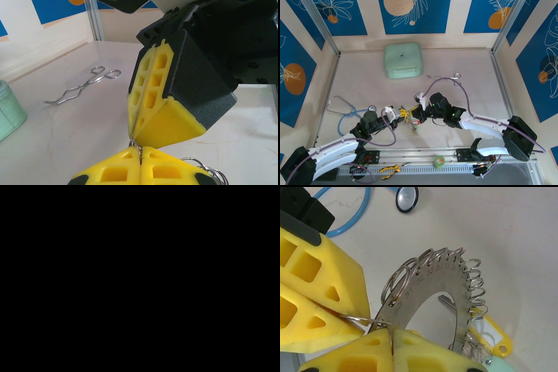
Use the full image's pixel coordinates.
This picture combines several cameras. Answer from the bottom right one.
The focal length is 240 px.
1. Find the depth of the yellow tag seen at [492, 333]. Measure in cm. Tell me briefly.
Estimated at 21.8cm.
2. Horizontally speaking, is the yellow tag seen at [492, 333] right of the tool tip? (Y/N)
Y
